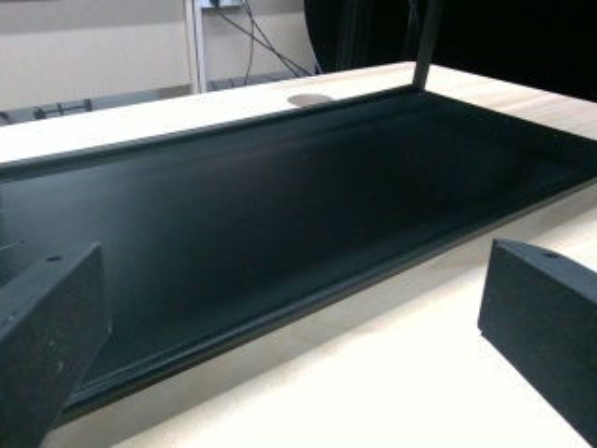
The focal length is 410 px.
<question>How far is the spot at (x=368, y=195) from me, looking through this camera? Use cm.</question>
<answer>17.9 cm</answer>
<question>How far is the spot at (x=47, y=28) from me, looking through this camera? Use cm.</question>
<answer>91.8 cm</answer>
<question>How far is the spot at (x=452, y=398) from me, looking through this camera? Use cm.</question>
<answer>10.5 cm</answer>
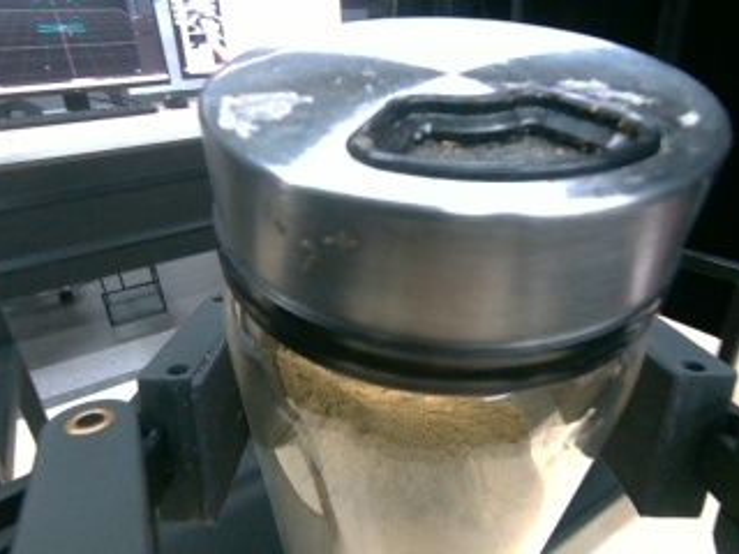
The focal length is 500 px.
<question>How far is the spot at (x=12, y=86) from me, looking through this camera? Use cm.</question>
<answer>162.4 cm</answer>
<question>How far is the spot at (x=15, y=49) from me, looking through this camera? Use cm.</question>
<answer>160.2 cm</answer>
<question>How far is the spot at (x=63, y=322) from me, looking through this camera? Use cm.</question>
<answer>205.2 cm</answer>
